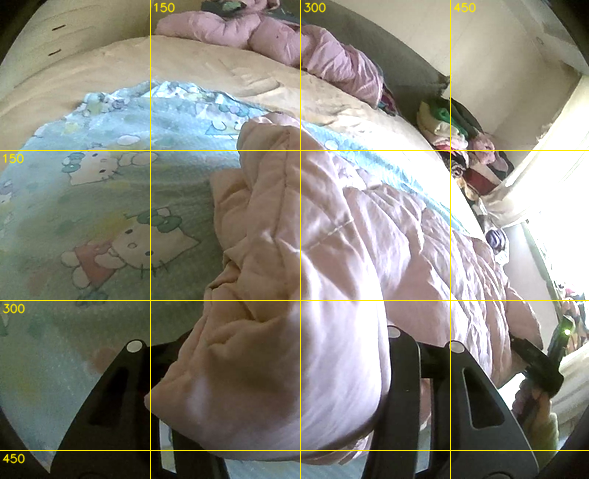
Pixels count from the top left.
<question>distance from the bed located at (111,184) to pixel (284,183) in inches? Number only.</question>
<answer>8.8</answer>
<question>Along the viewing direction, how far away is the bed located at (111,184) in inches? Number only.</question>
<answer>7.3</answer>
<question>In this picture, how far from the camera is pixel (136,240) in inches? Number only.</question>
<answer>6.6</answer>
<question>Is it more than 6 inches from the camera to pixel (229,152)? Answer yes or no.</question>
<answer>yes</answer>
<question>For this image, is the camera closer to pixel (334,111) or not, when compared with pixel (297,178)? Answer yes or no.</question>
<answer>no</answer>
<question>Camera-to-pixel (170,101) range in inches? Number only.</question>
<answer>11.6</answer>
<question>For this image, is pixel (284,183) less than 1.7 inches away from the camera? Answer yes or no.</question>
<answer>no</answer>
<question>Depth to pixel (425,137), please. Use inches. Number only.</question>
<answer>57.0</answer>
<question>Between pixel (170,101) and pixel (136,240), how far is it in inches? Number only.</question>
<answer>10.7</answer>
